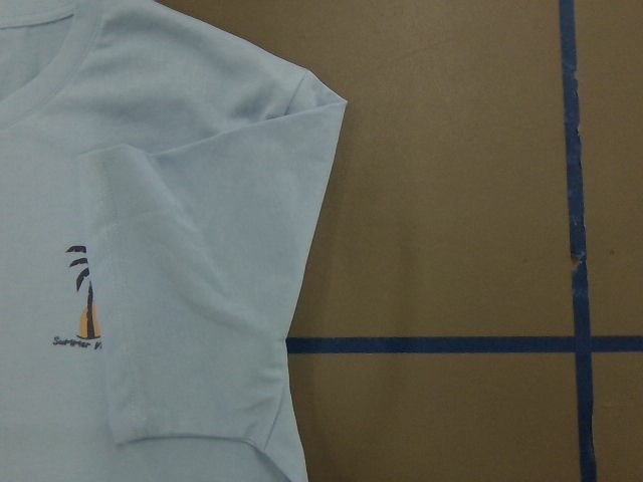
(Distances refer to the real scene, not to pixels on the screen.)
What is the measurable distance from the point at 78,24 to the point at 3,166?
0.105 metres

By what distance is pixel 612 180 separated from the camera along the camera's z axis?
0.295 meters

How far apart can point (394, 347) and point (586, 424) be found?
4.90 inches

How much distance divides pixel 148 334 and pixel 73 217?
88mm

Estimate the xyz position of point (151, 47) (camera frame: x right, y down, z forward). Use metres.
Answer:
(-0.112, -0.126, 0.304)

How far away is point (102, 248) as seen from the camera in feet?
0.942

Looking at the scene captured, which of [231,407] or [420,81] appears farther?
[420,81]

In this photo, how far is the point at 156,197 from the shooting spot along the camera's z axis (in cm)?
29.2

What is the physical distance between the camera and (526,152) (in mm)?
297

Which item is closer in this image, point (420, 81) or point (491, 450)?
point (491, 450)

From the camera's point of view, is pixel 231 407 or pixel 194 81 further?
pixel 194 81

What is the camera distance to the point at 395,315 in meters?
0.288

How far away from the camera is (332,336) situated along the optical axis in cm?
28.7

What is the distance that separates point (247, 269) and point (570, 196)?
0.208 metres

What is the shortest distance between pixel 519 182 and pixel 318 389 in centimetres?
18.1

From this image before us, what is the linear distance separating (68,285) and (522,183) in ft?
0.957

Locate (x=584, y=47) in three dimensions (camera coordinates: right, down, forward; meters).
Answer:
(0.172, -0.126, 0.304)

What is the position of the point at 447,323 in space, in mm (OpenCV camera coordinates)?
(77, 52, 287)

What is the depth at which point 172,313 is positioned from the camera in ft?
0.929

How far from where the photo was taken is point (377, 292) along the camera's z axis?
28.9 centimetres

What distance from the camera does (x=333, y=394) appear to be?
0.932ft
